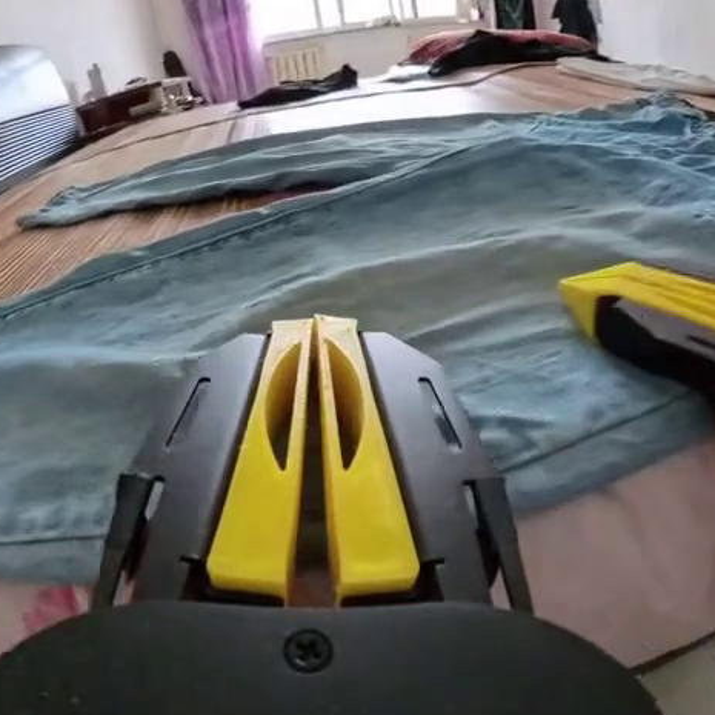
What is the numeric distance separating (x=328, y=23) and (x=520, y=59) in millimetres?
3632

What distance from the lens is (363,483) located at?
81 mm

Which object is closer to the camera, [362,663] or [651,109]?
[362,663]

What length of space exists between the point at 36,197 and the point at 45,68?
194.9cm

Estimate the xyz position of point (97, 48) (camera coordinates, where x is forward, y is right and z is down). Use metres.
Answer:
(2.505, -1.993, -2.425)

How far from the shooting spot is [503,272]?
0.914 feet

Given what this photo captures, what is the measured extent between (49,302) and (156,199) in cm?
28.1

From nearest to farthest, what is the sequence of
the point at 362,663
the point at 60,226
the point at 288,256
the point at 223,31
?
1. the point at 362,663
2. the point at 288,256
3. the point at 60,226
4. the point at 223,31

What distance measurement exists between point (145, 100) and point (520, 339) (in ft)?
10.074

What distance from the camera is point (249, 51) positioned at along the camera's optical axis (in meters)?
3.822

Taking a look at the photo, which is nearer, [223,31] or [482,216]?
[482,216]

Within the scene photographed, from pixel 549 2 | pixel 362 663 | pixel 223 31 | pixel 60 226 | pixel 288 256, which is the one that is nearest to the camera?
pixel 362 663

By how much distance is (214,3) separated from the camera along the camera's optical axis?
343.3cm

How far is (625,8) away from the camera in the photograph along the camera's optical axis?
2.583 metres

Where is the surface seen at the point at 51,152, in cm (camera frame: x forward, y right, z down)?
(185.2, -165.6, -110.8)

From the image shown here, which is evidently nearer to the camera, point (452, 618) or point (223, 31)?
point (452, 618)

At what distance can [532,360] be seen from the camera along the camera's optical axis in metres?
0.225

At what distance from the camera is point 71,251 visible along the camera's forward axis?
18.17 inches

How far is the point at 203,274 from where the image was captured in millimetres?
338

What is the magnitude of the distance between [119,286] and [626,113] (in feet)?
2.624

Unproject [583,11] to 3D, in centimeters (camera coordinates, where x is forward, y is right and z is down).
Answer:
(243.2, 180.0, -252.1)

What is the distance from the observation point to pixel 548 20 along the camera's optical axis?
2749 mm

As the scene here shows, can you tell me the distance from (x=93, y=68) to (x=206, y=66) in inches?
78.19
